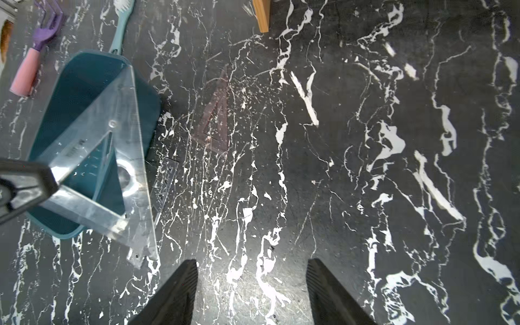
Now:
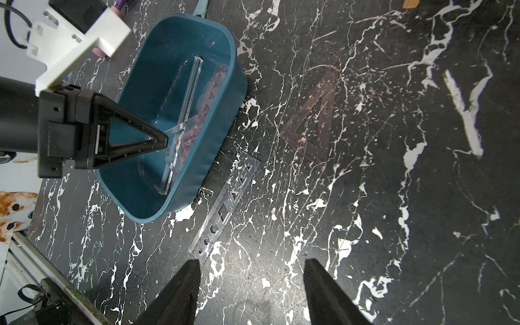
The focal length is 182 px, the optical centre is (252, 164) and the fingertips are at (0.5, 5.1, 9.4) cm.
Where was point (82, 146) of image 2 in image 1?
out of view
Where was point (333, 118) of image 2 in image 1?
[227, 116]
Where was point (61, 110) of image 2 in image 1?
out of view
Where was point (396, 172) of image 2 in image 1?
[273, 148]
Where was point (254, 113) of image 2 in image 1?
[170, 124]
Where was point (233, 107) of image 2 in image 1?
[149, 122]
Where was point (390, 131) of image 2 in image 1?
[265, 119]
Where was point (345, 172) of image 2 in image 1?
[240, 156]
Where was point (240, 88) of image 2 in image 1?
[151, 105]
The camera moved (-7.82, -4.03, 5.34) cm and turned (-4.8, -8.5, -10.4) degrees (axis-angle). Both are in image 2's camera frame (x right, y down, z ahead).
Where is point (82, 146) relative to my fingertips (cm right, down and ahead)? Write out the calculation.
Match in image 1: out of view, so can't triangulate
Depth ≈ 18.0 cm
Right of the camera = (x − centre x) × depth ÷ focal length = (82 − 252) × 18.0 ÷ 182 = -16.8 cm
Down from the camera = (y − centre y) × depth ÷ focal length = (146 − 164) × 18.0 ÷ 182 = -1.8 cm
Offset = (right, down, depth) − fingertips = (-16.8, -1.8, 18.0) − (0.5, 5.1, 9.4) = (-17.3, -6.9, 8.6) cm
If I closed now, would that point be between the fingertips? no
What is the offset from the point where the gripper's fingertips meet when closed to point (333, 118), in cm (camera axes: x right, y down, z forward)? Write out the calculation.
Match in image 1: (227, 116)
Lens distortion: small
Without the rotation = (227, 116) rotated by (4.8, 8.5, 10.4) degrees = (264, 98)
Parallax in x = 264 − 333 = -69 px
Pixels from centre = 264 − 252 = 12 px
Depth = (focal length × move right − pixels from centre × move ahead) ÷ parallax = (182 × (-7.82) − 12 × 5.34) ÷ (-69) = (-1423.24 − 64.08) ÷ (-69) = -1487.32 ÷ (-69) = 21.6 cm
Right of the camera ≈ 9.7 cm
Down from the camera ≈ -5.1 cm
Offset = (right, down, depth) − fingertips = (9.7, -5.1, 21.6) − (0.5, 5.1, 9.4) = (9.2, -10.2, 12.2) cm
If I closed now, would that point be between the fingertips? no
